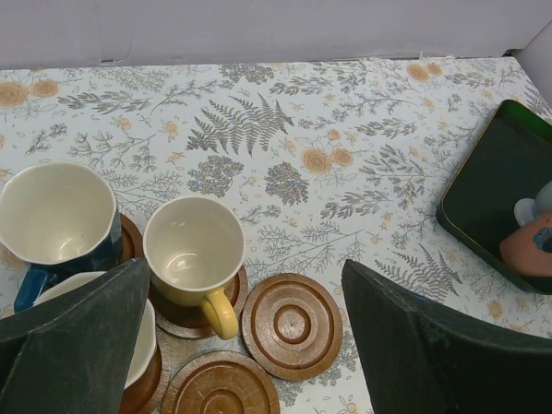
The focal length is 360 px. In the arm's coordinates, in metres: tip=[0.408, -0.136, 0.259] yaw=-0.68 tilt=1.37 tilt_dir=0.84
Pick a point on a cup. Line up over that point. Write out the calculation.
Cup: at (54, 214)
Spot straight below the gripper: (194, 352)
Error right in the image ≈ -0.130 m
Error up in the image ≈ 0.093 m
Image right, in the arm's axes = (cos(yaw), sin(yaw)) = (cos(-0.68), sin(-0.68)) = (0.778, -0.629)
Image up, in the arm's axes = (-sin(yaw), cos(yaw)) = (0.629, 0.778)
Move = error right · image right + error up · image up = -0.130 · (0.778, -0.629) + 0.093 · (0.629, 0.778) = (-0.043, 0.154) m
Target = tip + move = (0.408, -0.136) + (-0.043, 0.154) = (0.365, 0.018) m
Length of the move = √((-0.043)² + 0.154²) = 0.160 m
Lined up before moving (within 0.02 m)? 0.160 ≥ 0.02, so no
